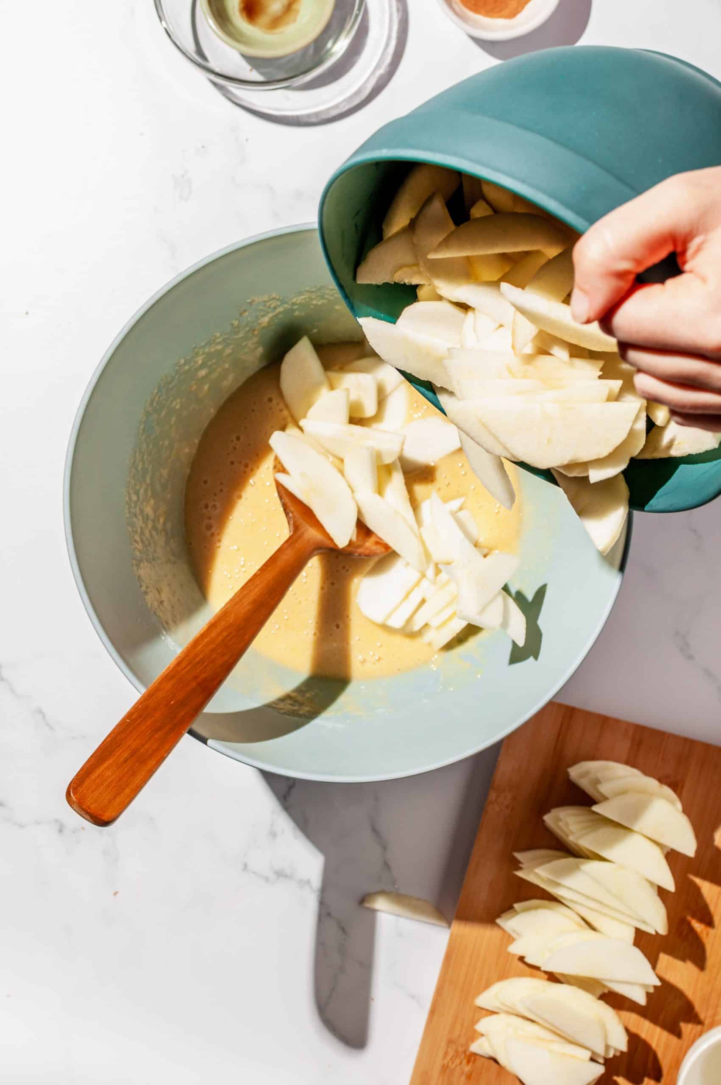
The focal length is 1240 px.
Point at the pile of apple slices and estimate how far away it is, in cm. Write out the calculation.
Location: (375, 491)
Edges: (292, 349), (518, 644)
Apparent size = sqrt((518 - 292)^2 + (644 - 349)^2) = 372 px
True size: about 20.2 cm
Depth = focal length * true size / apparent size = 1240 * 20.2 / 372 = 67.3 cm
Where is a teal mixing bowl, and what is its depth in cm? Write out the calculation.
Location: (169, 600)
Edges: (109, 353), (486, 743)
Apparent size = sqrt((486 - 109)^2 + (743 - 353)^2) = 542 px
True size: about 27.9 cm
Depth = focal length * true size / apparent size = 1240 * 27.9 / 542 = 63.8 cm
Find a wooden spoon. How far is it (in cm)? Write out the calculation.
Location: (200, 671)
Edges: (79, 814), (360, 521)
Apparent size = sqrt((360 - 79)^2 + (814 - 521)^2) = 406 px
True size: about 18.9 cm
Depth = focal length * true size / apparent size = 1240 * 18.9 / 406 = 57.7 cm
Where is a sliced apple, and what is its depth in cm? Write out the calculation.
Location: (555, 427)
Edges: (457, 423), (627, 432)
Apparent size = sqrt((627 - 457)^2 + (432 - 423)^2) = 170 px
True size: about 7.0 cm
Depth = focal length * true size / apparent size = 1240 * 7.0 / 170 = 51.1 cm
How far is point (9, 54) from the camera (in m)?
0.689
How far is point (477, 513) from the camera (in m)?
0.697
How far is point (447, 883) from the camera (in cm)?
71.2
